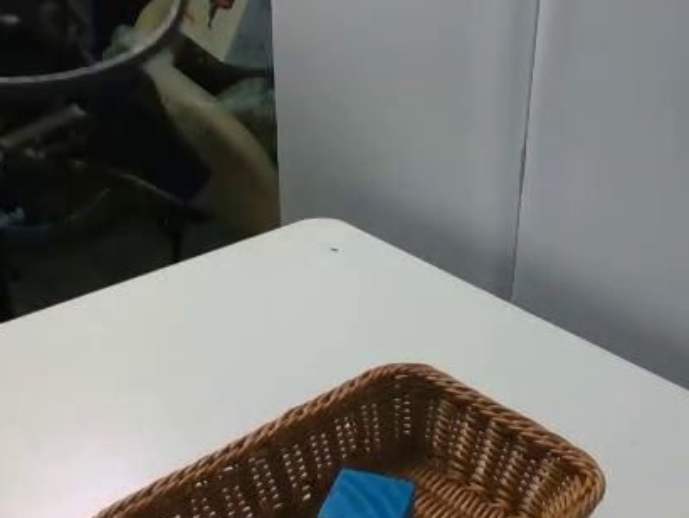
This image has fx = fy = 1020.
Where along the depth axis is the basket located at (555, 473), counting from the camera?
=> 0.662 m.
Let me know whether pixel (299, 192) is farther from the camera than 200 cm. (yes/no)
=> No.
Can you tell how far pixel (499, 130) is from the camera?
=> 0.996 m.
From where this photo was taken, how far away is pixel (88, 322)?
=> 0.937 m.
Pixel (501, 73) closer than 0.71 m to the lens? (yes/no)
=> No.
